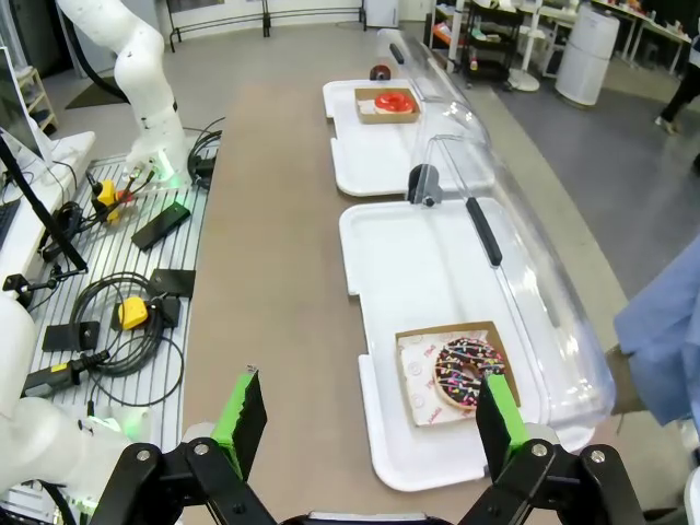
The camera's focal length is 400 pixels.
| measured depth of the slatted bench seen at (114, 253) | 83.0 cm |
| point (562, 178) compared to point (258, 107), nearer | point (258, 107) |
| farther object (point (451, 499) | point (646, 427)) | point (646, 427) |
| point (16, 211)-point (382, 451) closer to camera | point (382, 451) |
